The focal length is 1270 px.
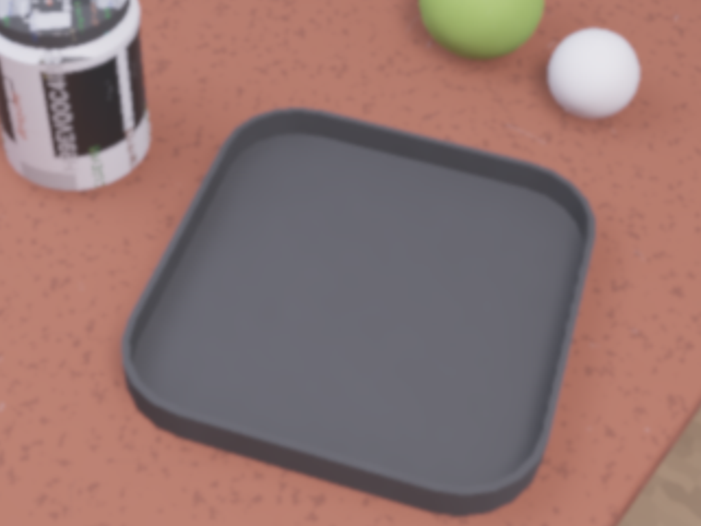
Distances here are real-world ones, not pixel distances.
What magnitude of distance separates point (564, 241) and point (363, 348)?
0.145m

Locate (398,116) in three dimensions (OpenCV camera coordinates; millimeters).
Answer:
(31, -94, 814)

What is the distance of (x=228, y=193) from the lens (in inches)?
29.91

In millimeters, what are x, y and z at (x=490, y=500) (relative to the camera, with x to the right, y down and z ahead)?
(68, 116, 625)

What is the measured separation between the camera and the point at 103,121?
2.358ft

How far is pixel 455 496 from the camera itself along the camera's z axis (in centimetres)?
61.8

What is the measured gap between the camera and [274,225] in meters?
0.745

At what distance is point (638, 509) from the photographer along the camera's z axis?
1.445 meters

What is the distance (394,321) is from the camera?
70.4cm

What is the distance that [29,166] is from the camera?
0.744m

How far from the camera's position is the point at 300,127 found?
791 millimetres

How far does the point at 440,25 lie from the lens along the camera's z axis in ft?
2.678

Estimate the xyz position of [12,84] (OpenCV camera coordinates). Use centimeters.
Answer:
(-18.7, -9.9, 69.5)
